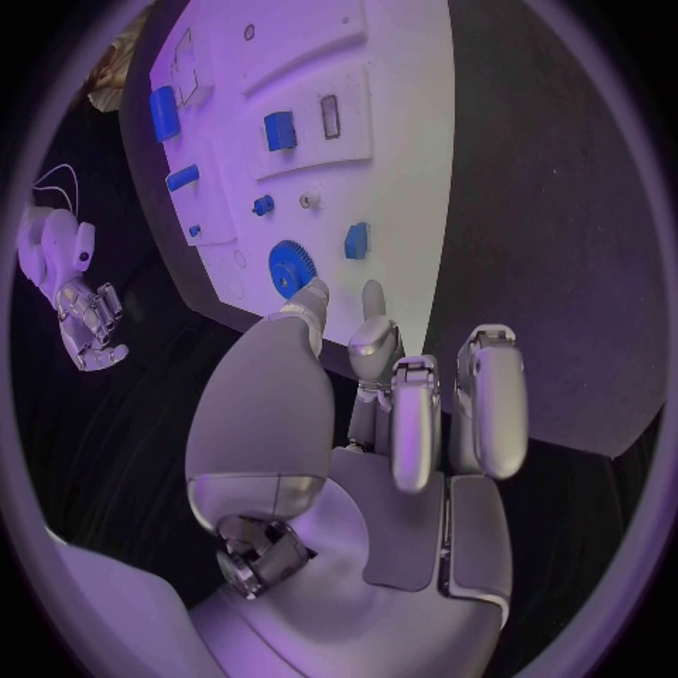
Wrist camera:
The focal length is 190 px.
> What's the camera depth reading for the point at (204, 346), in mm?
889 millimetres.
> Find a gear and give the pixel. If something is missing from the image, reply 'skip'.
(290, 266)
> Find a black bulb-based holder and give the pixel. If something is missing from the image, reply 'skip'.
skip
